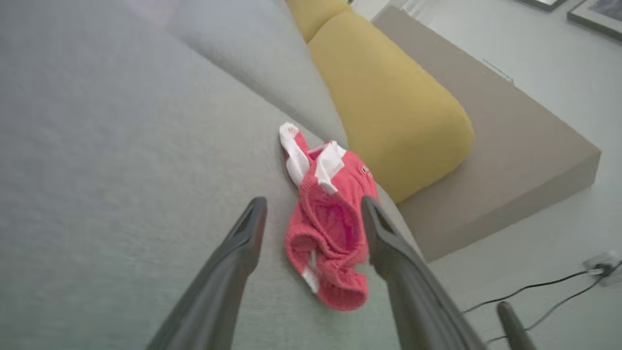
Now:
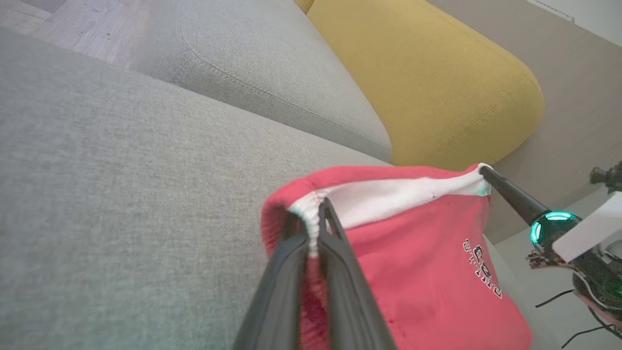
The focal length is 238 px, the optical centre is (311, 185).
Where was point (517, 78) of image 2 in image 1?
[448, 110]
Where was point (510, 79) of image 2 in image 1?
[443, 111]
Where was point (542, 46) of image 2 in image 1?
[480, 95]
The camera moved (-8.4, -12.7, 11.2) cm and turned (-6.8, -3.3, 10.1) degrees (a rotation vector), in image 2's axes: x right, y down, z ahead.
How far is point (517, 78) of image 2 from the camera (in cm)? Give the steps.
Match in image 1: (448, 110)
Lens distortion: too large to triangulate
Estimated depth ≈ 53.3 cm
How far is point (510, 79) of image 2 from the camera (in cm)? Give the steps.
Match in image 1: (443, 111)
Lens distortion: too large to triangulate
Estimated depth ≈ 54.4 cm
